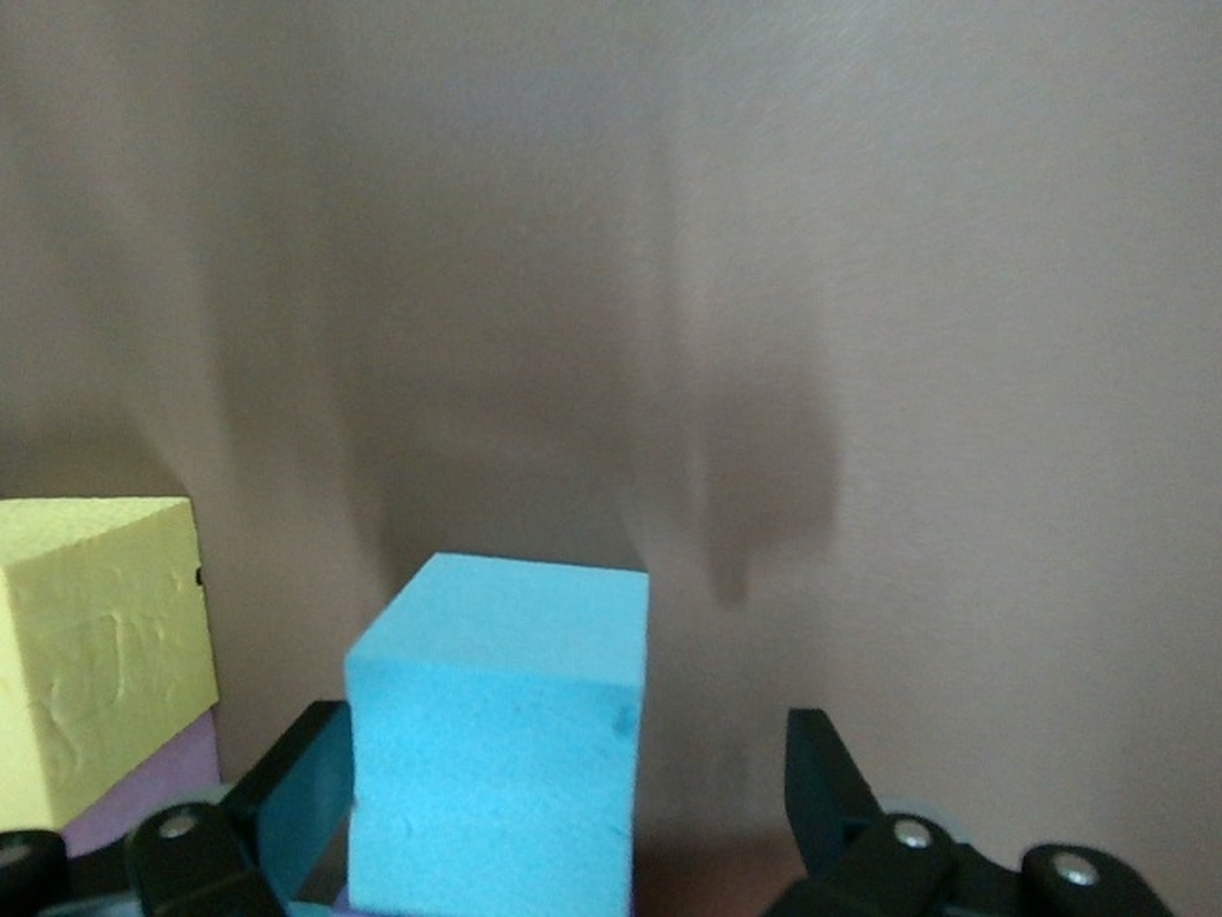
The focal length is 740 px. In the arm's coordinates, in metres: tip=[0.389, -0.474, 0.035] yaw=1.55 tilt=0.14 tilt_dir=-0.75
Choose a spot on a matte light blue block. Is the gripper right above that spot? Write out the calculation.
Matte light blue block: pixel (501, 747)
Where the gripper would land: (570, 746)
Gap right in the image ≈ -0.009 m
Gap up in the image ≈ 0.012 m
Image right, in the arm's axes = (cos(yaw), sin(yaw)) = (cos(1.55), sin(1.55)) = (0.021, 1.000)
Image up, in the arm's axes = (-sin(yaw), cos(yaw)) = (-1.000, 0.021)
Move = gap right × image right + gap up × image up = -0.009 × (0.021, 1.000) + 0.012 × (-1.000, 0.021) = (-0.012, -0.009) m
Goal = tip + move = (0.389, -0.474) + (-0.012, -0.009) = (0.377, -0.483) m
Distance to move = √((-0.012)² + (-0.009)²) = 0.015 m
Lined up (within 0.02 m)? 0.015 < 0.02, so yes
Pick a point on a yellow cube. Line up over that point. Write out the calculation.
Yellow cube: pixel (102, 652)
Where the gripper would land: (570, 746)
Gap right in the image ≈ -0.112 m
Gap up in the image ≈ 0.018 m
Image right, in the arm's axes = (cos(yaw), sin(yaw)) = (cos(1.55), sin(1.55)) = (0.021, 1.000)
Image up, in the arm's axes = (-sin(yaw), cos(yaw)) = (-1.000, 0.021)
Move = gap right × image right + gap up × image up = -0.112 × (0.021, 1.000) + 0.018 × (-1.000, 0.021) = (-0.020, -0.112) m
Goal = tip + move = (0.389, -0.474) + (-0.020, -0.112) = (0.369, -0.586) m
Distance to move = √((-0.020)² + (-0.112)²) = 0.114 m
Lined up to begin with (within 0.02 m)? 0.114 ≥ 0.02, so no
